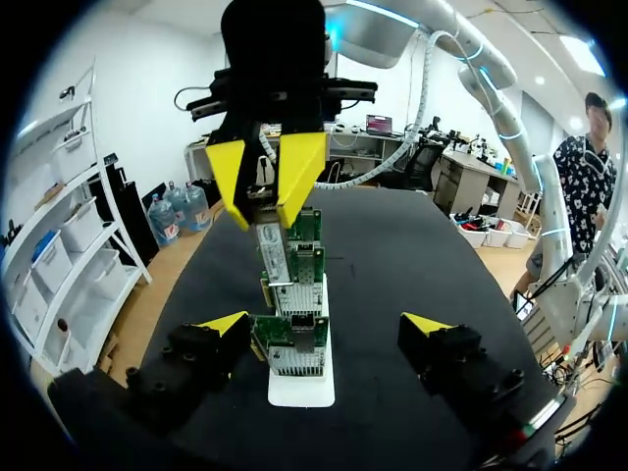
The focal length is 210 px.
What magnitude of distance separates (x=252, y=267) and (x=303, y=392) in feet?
0.82

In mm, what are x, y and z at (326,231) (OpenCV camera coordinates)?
(6, -21, 489)

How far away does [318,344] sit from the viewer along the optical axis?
15.4cm

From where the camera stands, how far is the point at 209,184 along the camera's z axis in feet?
7.17

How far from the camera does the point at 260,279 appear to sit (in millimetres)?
358

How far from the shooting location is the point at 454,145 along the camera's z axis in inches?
66.79

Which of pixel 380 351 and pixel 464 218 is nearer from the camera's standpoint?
pixel 380 351

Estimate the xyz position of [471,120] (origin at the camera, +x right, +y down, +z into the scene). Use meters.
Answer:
(2.312, -1.874, 2.198)

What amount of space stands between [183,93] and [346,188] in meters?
2.70

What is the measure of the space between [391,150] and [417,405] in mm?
2853

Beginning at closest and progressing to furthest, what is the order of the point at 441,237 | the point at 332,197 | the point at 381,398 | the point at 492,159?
the point at 381,398 → the point at 441,237 → the point at 332,197 → the point at 492,159

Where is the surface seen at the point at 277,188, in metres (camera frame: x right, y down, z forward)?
(-0.023, -0.025, 0.097)

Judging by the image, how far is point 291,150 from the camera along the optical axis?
0.337ft

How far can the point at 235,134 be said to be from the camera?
0.363 feet

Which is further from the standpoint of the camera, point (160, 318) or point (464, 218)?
point (464, 218)

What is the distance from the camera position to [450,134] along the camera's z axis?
1.64 metres

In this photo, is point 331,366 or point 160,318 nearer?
point 331,366

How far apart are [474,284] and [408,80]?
3.10 metres

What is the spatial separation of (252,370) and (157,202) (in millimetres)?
1925

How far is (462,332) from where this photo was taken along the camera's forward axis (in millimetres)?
66

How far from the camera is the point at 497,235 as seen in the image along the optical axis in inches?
61.86

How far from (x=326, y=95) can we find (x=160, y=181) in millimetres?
2511

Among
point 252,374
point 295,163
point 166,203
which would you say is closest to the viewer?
point 295,163
